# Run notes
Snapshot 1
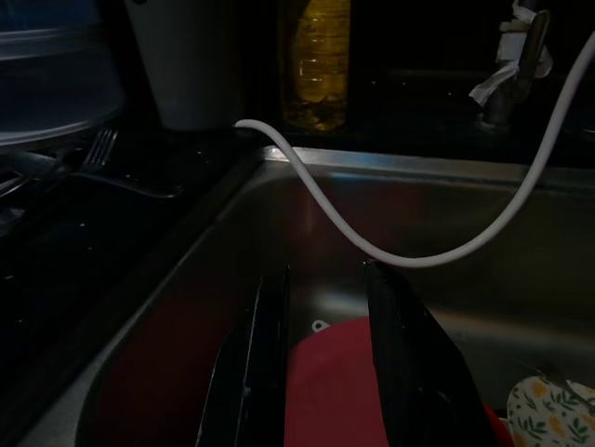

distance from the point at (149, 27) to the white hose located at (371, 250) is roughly 32.5 centimeters
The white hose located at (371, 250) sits 40.0 centimeters from the camera.
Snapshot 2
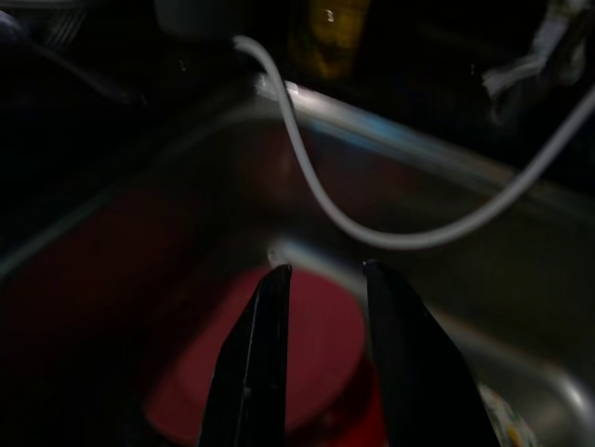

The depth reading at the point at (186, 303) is 40.4 centimeters.
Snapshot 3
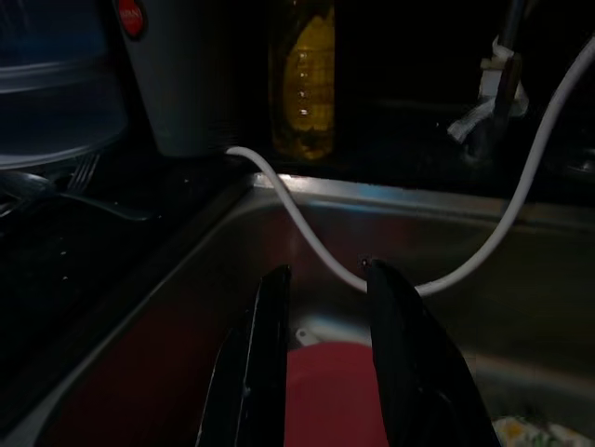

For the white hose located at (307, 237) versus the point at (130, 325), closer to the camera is the point at (130, 325).
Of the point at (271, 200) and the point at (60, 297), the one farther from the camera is the point at (271, 200).
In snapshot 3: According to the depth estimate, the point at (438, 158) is 42.4 centimeters from the camera.
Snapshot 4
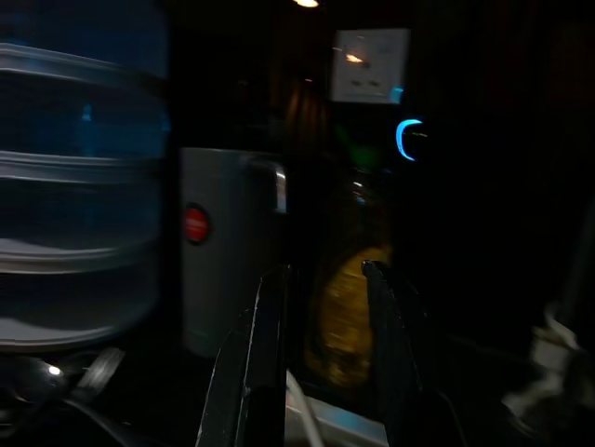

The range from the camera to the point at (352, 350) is 42.1 centimeters.
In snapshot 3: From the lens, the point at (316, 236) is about 40.8 centimeters away.
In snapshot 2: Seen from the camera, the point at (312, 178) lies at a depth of 38.1 centimeters.
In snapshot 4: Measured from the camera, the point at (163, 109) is 51.0 centimeters away.
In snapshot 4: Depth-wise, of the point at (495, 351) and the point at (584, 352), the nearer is the point at (584, 352).
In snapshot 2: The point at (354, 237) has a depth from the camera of 42.7 centimeters.
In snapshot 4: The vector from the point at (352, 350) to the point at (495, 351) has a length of 16.4 centimeters.
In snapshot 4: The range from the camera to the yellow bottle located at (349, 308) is 42.1 centimeters.
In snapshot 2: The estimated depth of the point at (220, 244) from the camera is 44.6 centimeters.
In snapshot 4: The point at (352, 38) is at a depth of 43.6 centimeters.
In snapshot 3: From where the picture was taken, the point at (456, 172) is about 39.8 centimeters away.
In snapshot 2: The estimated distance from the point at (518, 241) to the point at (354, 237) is 16.2 centimeters.
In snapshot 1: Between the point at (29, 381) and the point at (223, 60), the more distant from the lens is the point at (223, 60).
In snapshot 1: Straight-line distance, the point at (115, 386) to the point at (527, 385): 36.6 centimeters.
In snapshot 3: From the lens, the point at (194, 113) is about 42.5 centimeters away.
